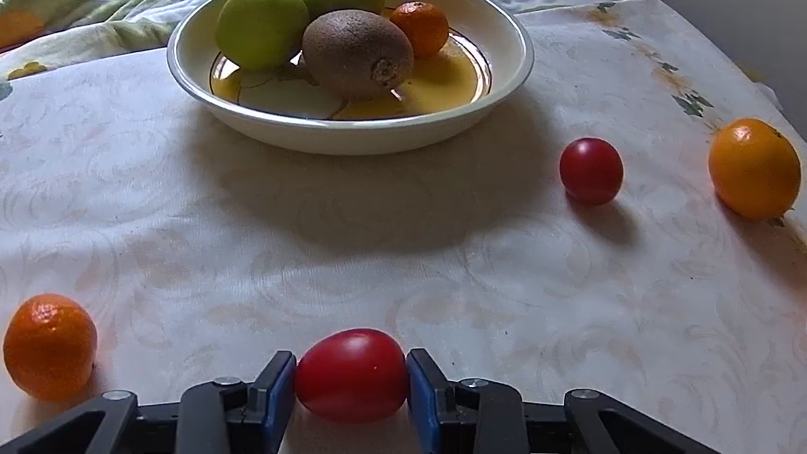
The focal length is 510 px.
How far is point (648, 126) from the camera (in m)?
0.258
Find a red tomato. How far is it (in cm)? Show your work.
Location: (351, 379)
Endpoints: (351, 329), (351, 423)
Span in pixels = 423 - 329 = 94 px
Physical span: about 2.6 cm
Distance = focal length * physical span / span in pixels = 510 * 2.6 / 94 = 14.1 cm
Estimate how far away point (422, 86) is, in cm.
26.1
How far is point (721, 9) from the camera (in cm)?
69.3
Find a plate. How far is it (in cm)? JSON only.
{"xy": [482, 24], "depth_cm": 28.1}
